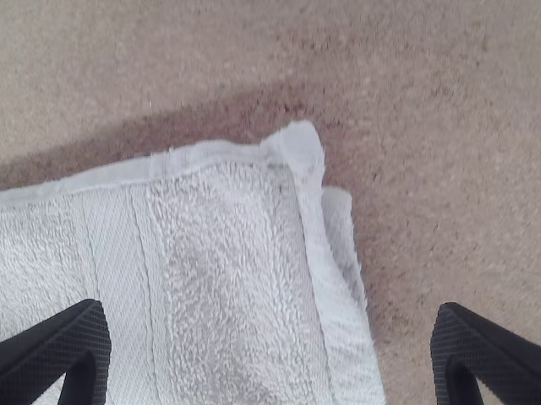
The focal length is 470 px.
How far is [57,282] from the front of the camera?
6.16 inches

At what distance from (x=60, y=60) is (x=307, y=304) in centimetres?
12.9

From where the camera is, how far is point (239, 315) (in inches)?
6.00

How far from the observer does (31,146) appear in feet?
0.510

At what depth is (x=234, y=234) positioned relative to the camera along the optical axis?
15.0 cm

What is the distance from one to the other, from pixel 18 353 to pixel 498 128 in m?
0.154

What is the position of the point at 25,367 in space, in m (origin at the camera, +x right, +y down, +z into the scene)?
(-0.041, 0.025, 0.061)

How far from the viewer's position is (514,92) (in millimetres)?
142

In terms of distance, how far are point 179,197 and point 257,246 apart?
0.100ft

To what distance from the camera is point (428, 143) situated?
0.146 metres

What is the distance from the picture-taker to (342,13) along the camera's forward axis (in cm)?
14.5

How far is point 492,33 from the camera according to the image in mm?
141

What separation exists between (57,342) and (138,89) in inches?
4.07

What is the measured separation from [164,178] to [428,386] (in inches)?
4.71

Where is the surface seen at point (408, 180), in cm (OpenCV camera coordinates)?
(4.3, -1.0, 14.7)

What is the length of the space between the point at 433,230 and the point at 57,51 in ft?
0.505

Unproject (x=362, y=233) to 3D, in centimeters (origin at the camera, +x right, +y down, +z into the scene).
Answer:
(2.8, 0.7, 14.9)

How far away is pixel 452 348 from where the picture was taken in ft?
0.282
